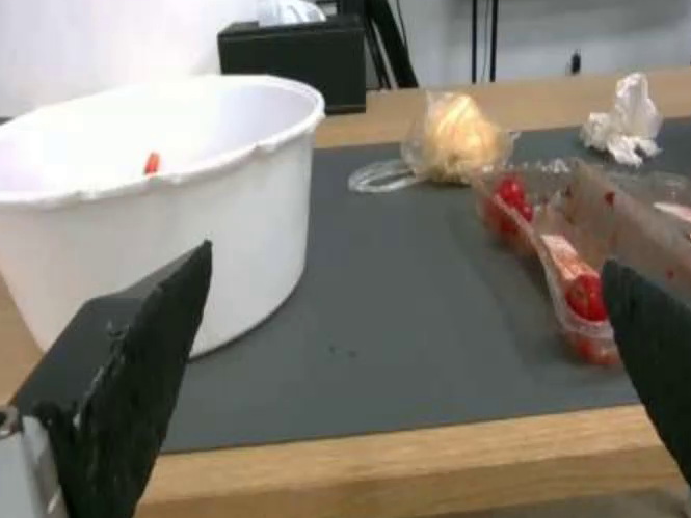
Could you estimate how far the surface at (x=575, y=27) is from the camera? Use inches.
Looks like 116.9 in.
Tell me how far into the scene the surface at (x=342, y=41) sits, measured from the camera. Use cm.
It's about 68.4 cm away.
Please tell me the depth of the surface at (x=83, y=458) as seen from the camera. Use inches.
Looks like 3.0 in.
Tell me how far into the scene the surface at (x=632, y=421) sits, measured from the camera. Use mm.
Its depth is about 240 mm.
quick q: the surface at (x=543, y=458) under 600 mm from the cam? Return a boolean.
True
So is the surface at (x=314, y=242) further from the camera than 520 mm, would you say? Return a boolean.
False
